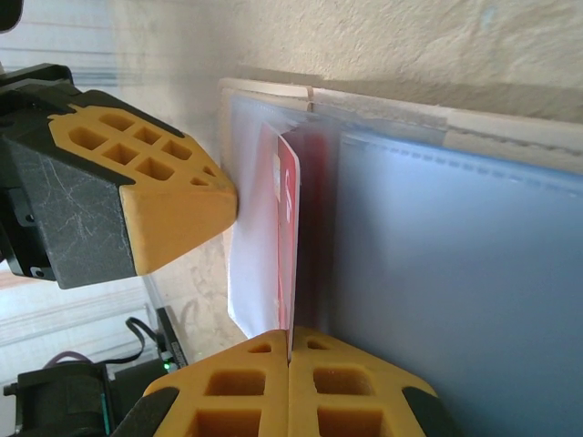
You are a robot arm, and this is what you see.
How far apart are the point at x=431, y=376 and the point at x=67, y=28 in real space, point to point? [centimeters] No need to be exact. Estimated: 59 centimeters.
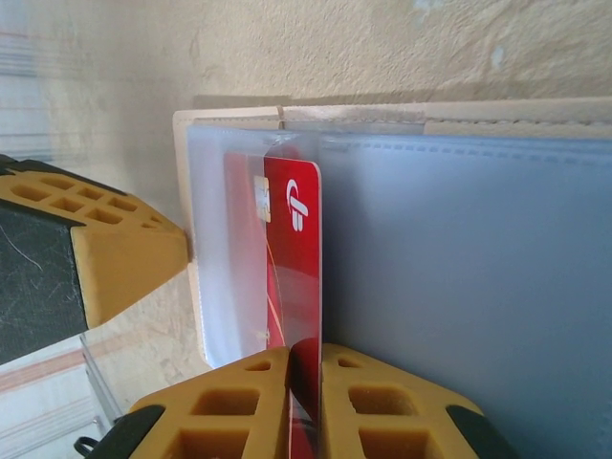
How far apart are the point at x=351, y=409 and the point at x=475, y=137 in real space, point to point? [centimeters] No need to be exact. Estimated: 5 centimeters.
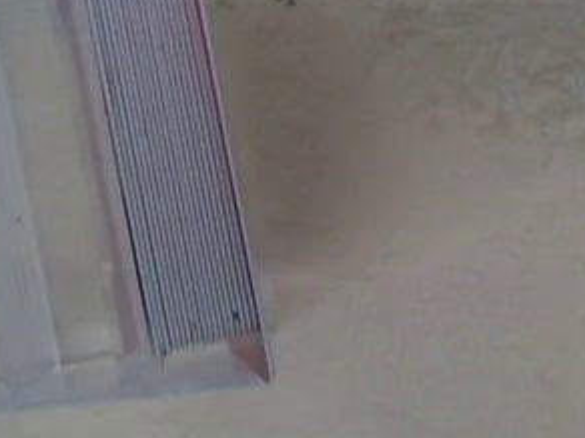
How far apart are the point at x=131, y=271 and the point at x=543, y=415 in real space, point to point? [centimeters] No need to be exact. Estimated: 11 centimeters.
